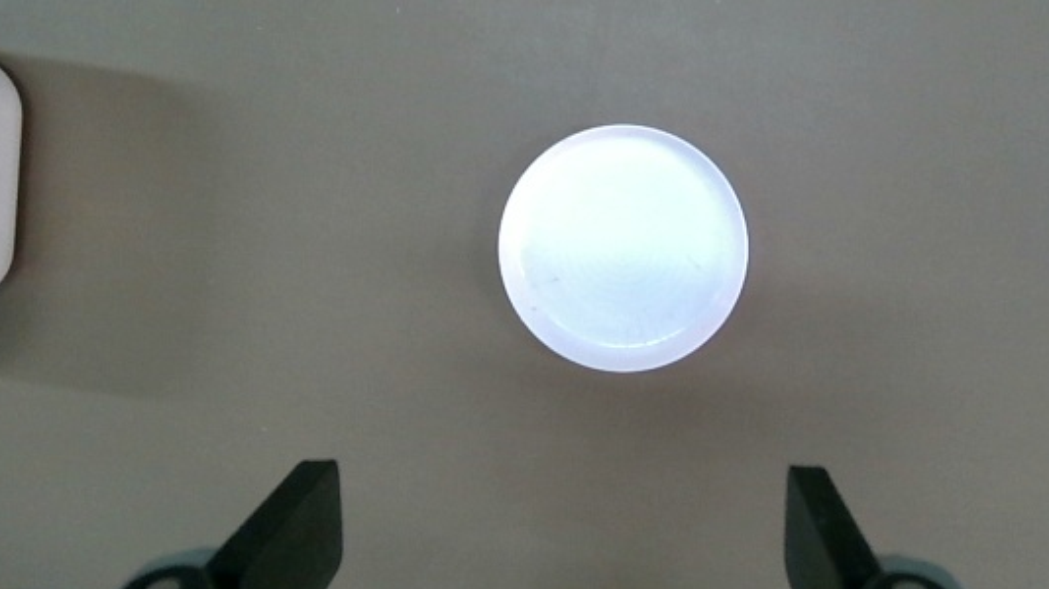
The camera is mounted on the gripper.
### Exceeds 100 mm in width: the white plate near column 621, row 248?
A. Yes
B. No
A.

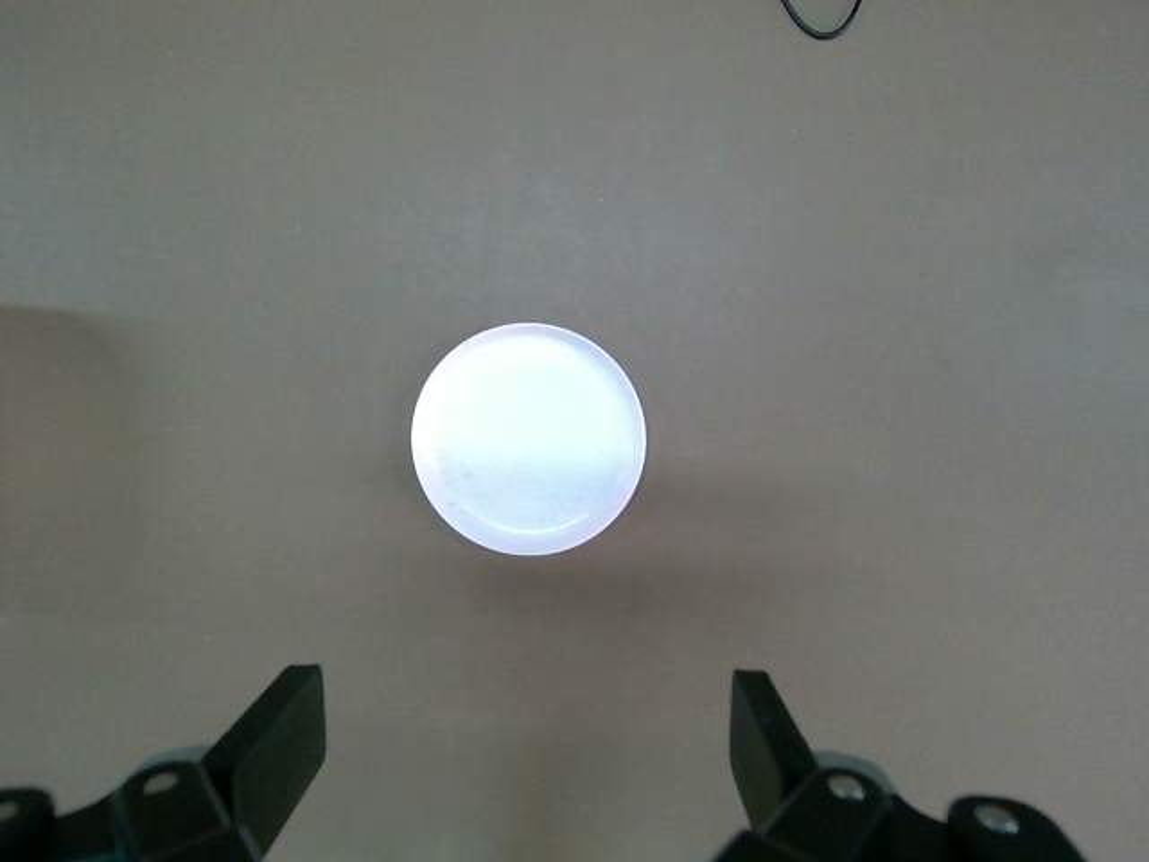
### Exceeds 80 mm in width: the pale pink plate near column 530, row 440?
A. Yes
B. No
A.

